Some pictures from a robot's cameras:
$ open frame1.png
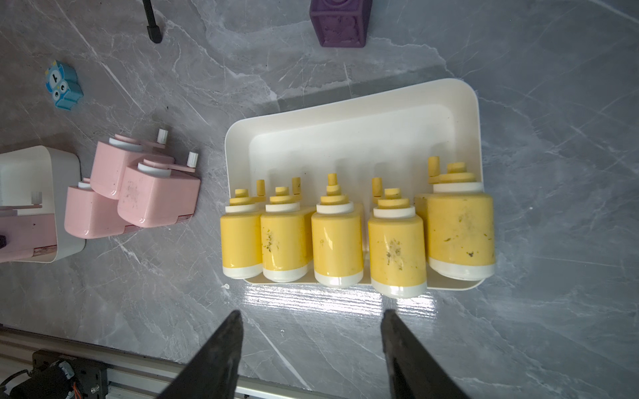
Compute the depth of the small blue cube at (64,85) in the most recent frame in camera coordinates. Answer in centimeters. 39.1cm
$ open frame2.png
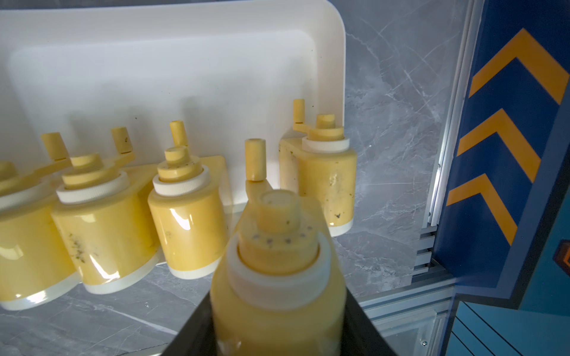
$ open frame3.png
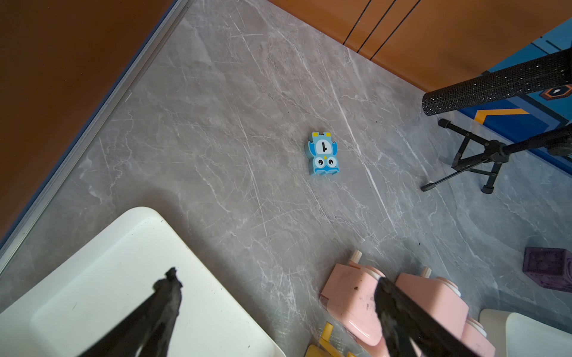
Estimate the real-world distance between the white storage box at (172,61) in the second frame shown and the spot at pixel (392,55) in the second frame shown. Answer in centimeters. 21.5cm
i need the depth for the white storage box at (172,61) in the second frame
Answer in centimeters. 17.1cm
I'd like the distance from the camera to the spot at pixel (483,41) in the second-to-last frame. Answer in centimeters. 26.4cm
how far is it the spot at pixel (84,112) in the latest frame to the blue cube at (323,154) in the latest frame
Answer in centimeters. 38.8cm
